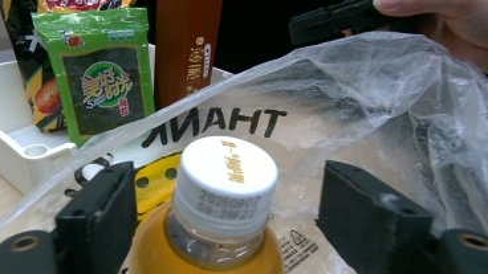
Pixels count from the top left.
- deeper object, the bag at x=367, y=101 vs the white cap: The bag
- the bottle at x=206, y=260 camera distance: 8.9 cm
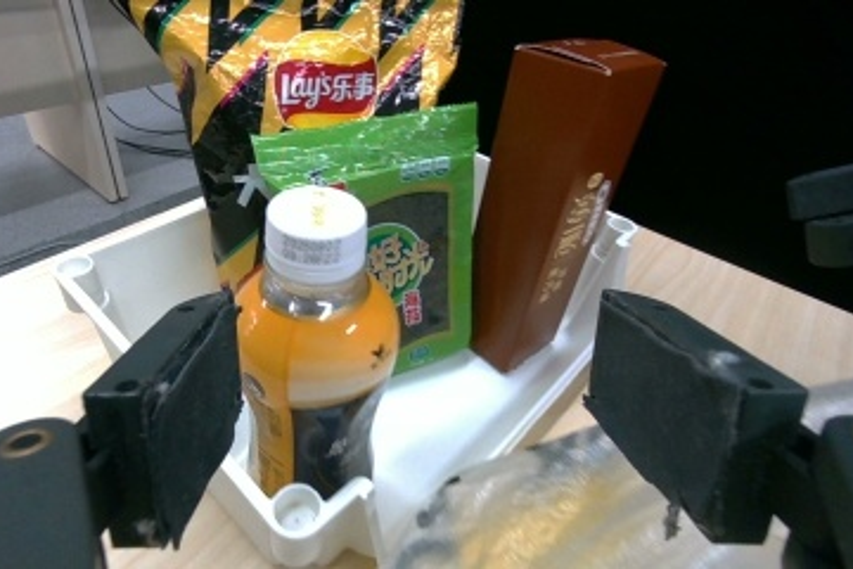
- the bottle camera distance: 15.8 cm
